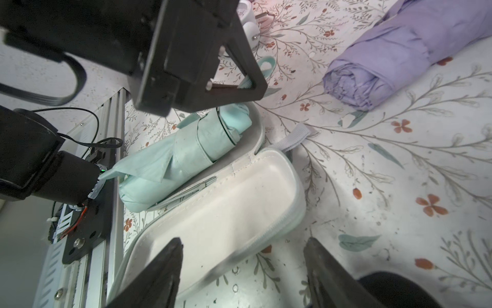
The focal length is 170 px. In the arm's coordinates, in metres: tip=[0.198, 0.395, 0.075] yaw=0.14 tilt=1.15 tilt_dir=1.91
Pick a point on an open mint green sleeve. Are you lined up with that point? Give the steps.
Open mint green sleeve: pixel (228, 210)
Spot straight below the gripper: (274, 261)
Offset right in the picture ≈ -0.037 m
Offset up in the picture ≈ 0.040 m
Picture right, in the arm's axes = (cos(yaw), sin(yaw)) = (cos(0.14), sin(0.14)) = (0.990, 0.140)
Picture up, in the arm's axes = (-sin(yaw), cos(yaw)) = (-0.140, 0.990)
Move = offset right * picture right + offset up * picture up = -0.037 * (0.990, 0.140) + 0.040 * (-0.140, 0.990) = (-0.042, 0.034) m
Goal = tip + move = (0.198, 0.395) + (-0.042, 0.034) = (0.156, 0.429) m
Length of the move = sqrt((-0.042)^2 + 0.034^2) = 0.054 m
Lined up (within 0.02 m)? 0.054 >= 0.02, so no
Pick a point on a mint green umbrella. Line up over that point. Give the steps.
Mint green umbrella: pixel (170, 165)
Spot straight below the gripper: (274, 261)
Offset right in the picture ≈ -0.091 m
Offset up in the picture ≈ 0.079 m
Picture right, in the arm's axes = (cos(yaw), sin(yaw)) = (cos(0.14), sin(0.14)) = (0.990, 0.140)
Picture up, in the arm's axes = (-sin(yaw), cos(yaw)) = (-0.140, 0.990)
Move = offset right * picture right + offset up * picture up = -0.091 * (0.990, 0.140) + 0.079 * (-0.140, 0.990) = (-0.101, 0.065) m
Goal = tip + move = (0.198, 0.395) + (-0.101, 0.065) = (0.097, 0.460) m
Length of the move = sqrt((-0.101)^2 + 0.065^2) = 0.120 m
Lined up to begin with (within 0.02 m)? 0.120 >= 0.02, so no
